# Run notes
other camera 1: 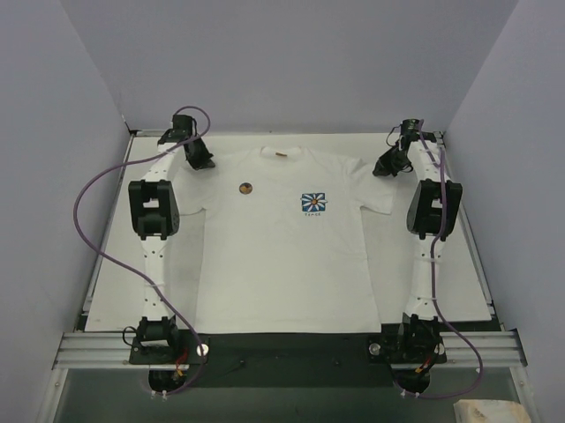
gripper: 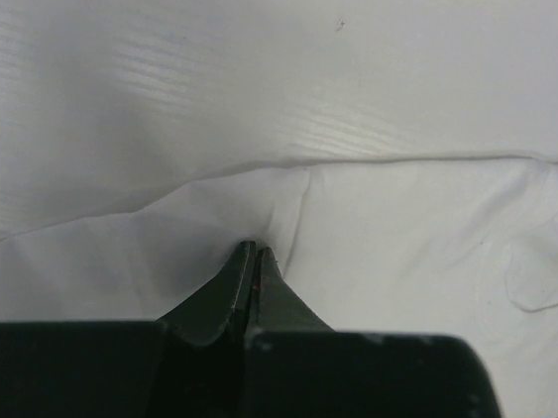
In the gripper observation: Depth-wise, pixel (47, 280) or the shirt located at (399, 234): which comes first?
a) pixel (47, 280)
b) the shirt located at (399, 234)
a
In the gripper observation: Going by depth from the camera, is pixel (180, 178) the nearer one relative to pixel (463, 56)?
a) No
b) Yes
b
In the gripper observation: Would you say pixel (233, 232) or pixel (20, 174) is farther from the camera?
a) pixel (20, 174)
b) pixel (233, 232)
b
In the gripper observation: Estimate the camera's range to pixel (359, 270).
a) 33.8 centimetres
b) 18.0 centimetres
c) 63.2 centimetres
b
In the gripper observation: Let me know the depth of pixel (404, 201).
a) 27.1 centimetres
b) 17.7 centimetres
b
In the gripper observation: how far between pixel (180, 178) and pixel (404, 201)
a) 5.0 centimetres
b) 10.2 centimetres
b
